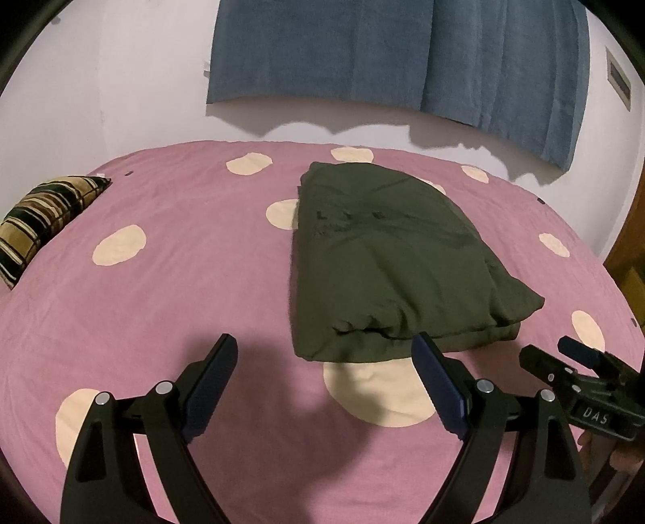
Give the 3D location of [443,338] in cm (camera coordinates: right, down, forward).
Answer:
(10.8, 6.1, 19.8)

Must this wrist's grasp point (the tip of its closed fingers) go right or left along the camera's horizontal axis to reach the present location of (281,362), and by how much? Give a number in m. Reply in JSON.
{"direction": "left", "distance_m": 0.033}

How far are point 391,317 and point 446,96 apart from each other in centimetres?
76.4

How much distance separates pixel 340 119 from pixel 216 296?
74.7cm

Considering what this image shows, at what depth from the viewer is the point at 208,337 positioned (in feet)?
0.643

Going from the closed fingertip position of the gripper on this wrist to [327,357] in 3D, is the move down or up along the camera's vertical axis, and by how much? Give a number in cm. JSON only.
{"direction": "down", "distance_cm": 3.4}

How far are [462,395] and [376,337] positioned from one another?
134 millimetres

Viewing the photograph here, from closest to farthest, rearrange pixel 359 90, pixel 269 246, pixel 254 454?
pixel 254 454 → pixel 269 246 → pixel 359 90

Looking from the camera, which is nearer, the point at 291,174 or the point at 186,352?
the point at 186,352

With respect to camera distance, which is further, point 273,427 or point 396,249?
point 396,249

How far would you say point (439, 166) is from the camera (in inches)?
23.02

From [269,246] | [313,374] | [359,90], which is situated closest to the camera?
[313,374]

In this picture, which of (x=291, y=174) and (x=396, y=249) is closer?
(x=396, y=249)

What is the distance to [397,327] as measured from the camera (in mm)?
185

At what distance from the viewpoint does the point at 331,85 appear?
0.575 metres

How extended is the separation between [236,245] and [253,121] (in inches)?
25.99

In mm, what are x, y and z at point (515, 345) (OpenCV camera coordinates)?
(214, 83, 205)

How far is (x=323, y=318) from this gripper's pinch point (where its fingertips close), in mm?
57

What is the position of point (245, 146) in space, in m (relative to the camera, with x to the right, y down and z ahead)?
(-0.209, -0.333, 0.582)

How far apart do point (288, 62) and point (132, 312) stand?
2.377 ft

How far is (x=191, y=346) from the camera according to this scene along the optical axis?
186mm

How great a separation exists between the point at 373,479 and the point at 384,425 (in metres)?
0.044

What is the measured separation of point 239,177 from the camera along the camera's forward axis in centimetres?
44.5

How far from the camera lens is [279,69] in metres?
0.530

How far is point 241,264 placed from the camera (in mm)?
268

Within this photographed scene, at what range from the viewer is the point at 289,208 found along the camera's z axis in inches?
14.44

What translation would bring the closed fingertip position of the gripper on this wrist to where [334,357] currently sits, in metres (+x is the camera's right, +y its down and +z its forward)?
(0.009, 0.034, 0.057)
